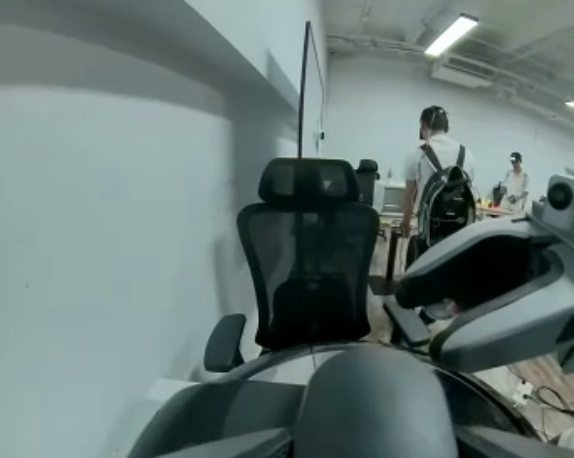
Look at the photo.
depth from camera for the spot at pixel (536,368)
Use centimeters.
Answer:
The camera depth at the spot at pixel (536,368) is 101.8 centimetres.
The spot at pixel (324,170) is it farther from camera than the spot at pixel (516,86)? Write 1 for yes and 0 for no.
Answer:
0
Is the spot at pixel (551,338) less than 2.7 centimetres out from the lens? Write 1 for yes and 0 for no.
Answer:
0
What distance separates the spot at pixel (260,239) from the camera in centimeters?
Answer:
Looking through the camera, the spot at pixel (260,239) is about 96.7 centimetres away.
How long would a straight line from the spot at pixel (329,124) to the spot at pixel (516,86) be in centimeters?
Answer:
Going straight from the spot at pixel (329,124) to the spot at pixel (516,86) covers 339.6 centimetres.
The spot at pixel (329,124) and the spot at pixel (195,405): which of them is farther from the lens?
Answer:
In this photo, of the spot at pixel (329,124) and the spot at pixel (195,405), the more distant one is the spot at pixel (329,124).
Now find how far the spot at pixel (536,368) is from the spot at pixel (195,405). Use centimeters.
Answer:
The 3D distance between the spot at pixel (195,405) and the spot at pixel (536,368) comes to 215.2 centimetres.
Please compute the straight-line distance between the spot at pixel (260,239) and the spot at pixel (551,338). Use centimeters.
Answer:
A string stretched from the spot at pixel (260,239) to the spot at pixel (551,338) would measure 92.7 centimetres.
